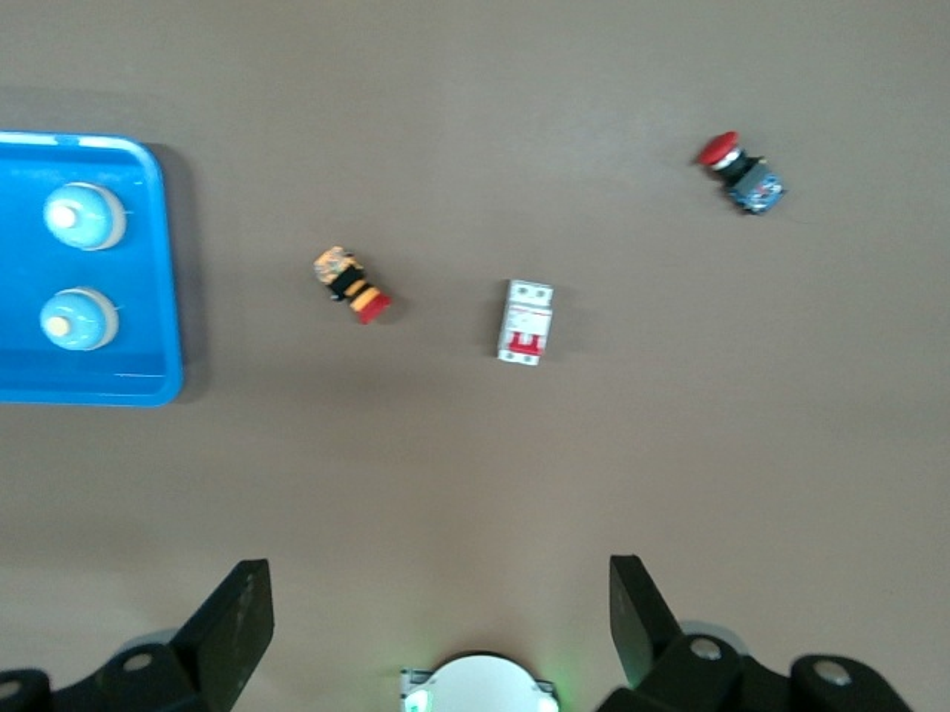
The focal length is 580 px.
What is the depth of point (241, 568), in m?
0.141
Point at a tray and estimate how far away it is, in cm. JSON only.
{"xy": [143, 297], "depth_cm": 58.5}
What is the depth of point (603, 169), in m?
0.550
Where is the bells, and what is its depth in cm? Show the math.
Pixel: (76, 318)
Edge pixels: (79, 288), (79, 350)
Apparent size = 350 - 288 = 62 px
Real size ~ 6.2 cm
Depth = focal length * real size / apparent size = 580 * 6.2 / 62 = 58.0 cm
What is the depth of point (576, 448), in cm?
62.9
